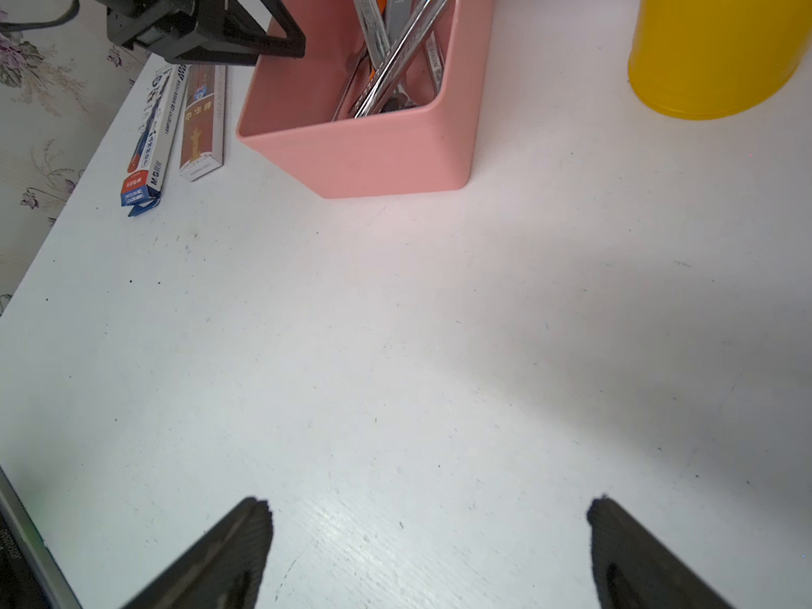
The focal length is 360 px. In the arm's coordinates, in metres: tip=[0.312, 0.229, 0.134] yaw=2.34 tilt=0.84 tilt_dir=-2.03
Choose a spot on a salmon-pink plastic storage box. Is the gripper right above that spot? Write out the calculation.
Salmon-pink plastic storage box: at (408, 150)
Going straight down, the gripper lands at: (495, 476)
Gap right in the picture ≈ -0.038 m
Gap up in the picture ≈ 0.189 m
Picture right, in the arm's axes = (cos(yaw), sin(yaw)) = (cos(2.34), sin(2.34)) = (-0.696, 0.718)
Picture up, in the arm's axes = (-sin(yaw), cos(yaw)) = (-0.718, -0.696)
Move = gap right * picture right + gap up * picture up = -0.038 * (-0.696, 0.718) + 0.189 * (-0.718, -0.696) = (-0.109, -0.159) m
New position = tip + move = (0.312, 0.229) + (-0.109, -0.159) = (0.203, 0.070) m
Distance to move = sqrt((-0.109)^2 + (-0.159)^2) = 0.193 m
Lined up (within 0.02 m)? 0.193 >= 0.02, so no
